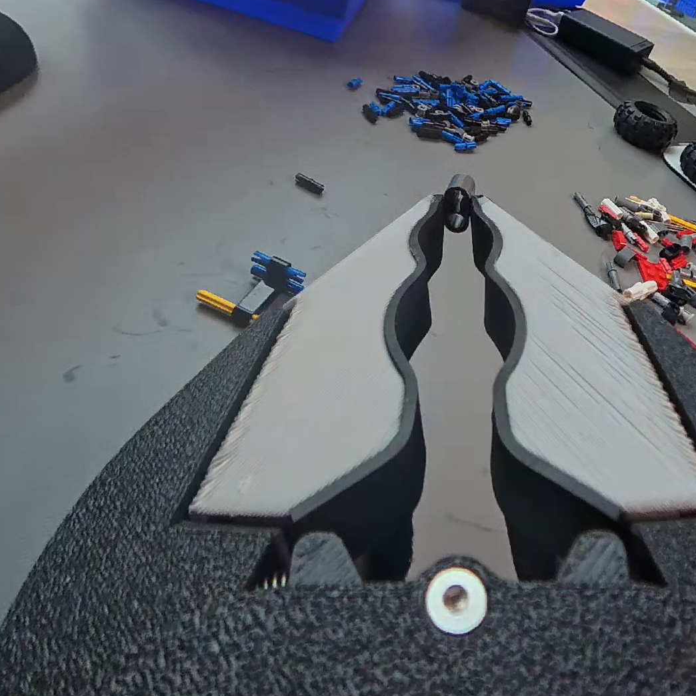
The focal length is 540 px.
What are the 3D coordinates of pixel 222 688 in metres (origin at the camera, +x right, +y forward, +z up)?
(-0.009, 0.055, -0.028)

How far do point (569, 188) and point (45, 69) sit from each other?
0.328 m

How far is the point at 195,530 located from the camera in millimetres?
71

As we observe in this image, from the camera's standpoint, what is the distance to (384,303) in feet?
0.318

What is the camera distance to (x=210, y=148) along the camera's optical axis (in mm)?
306

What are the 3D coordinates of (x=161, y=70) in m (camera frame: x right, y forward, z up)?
(-0.115, 0.348, 0.179)

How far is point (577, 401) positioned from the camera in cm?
7.5

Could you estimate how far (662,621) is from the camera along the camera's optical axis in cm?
5.0

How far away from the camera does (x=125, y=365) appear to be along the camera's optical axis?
21.8 centimetres

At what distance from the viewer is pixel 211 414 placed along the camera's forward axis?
8.4cm

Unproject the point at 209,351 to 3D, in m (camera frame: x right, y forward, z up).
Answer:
(-0.050, 0.225, 0.002)

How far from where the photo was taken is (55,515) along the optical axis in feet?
0.608

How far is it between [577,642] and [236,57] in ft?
1.349

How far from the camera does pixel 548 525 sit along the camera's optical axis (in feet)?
0.238
